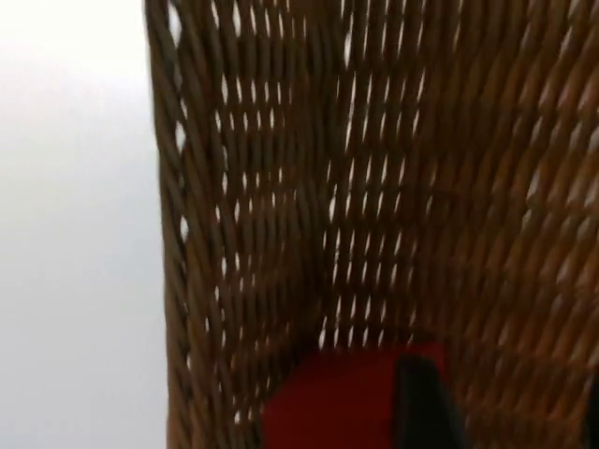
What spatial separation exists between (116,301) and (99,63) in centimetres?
13.0

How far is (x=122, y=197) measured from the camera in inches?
11.87

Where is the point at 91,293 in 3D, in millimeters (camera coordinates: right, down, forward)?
(-106, 27, 295)

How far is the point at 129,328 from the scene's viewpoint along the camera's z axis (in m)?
0.29

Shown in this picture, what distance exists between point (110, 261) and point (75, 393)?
68 millimetres

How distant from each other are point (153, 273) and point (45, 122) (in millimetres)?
103

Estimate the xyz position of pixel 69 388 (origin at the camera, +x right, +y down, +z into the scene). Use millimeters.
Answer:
(-114, 74, 288)

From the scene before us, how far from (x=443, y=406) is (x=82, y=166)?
26.0 cm

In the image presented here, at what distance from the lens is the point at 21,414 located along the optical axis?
287mm

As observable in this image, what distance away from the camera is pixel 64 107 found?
1.018 ft

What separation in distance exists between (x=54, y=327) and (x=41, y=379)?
2.6 cm

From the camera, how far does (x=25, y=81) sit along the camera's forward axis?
1.028ft

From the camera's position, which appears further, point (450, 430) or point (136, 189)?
point (136, 189)

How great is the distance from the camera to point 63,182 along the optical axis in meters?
0.30

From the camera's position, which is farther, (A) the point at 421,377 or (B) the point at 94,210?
(B) the point at 94,210

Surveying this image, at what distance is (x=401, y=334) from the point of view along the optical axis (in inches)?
8.28

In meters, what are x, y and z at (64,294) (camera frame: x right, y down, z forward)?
(-0.120, 0.027, 0.296)

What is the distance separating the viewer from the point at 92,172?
11.98 inches

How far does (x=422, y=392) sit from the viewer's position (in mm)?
99

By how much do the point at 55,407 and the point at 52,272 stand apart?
68 mm
